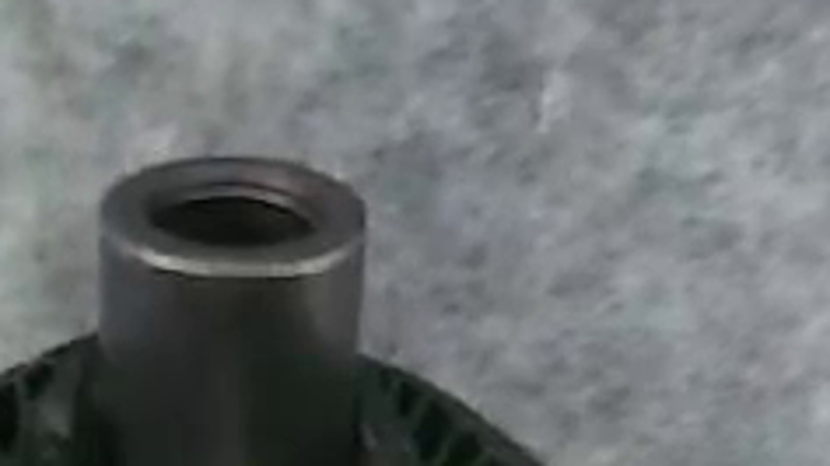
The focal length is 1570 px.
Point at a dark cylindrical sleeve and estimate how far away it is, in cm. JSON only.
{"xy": [229, 334], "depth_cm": 10.8}
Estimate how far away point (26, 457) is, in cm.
11.0
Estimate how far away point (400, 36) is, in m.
0.129
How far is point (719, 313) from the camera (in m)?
0.135
